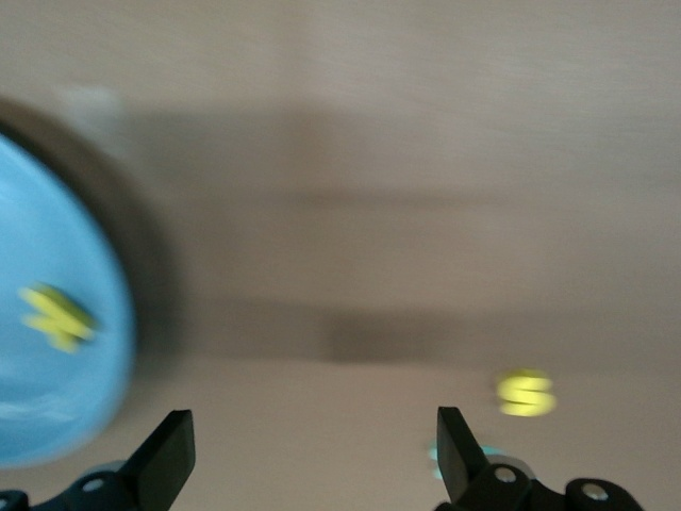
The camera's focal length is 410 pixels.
Can you tell how far the blue plate is from the camera (millimetres)? Tell me briefly.
Around 198 mm.
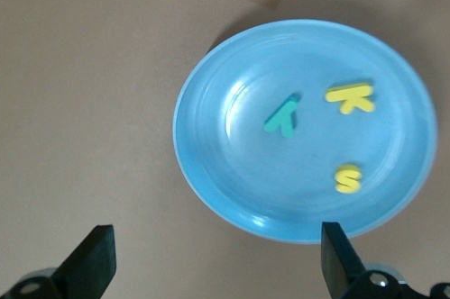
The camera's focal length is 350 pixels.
Can you tell how far the blue plate is from the camera (millimetres)? Tell me briefly.
Around 304 mm.
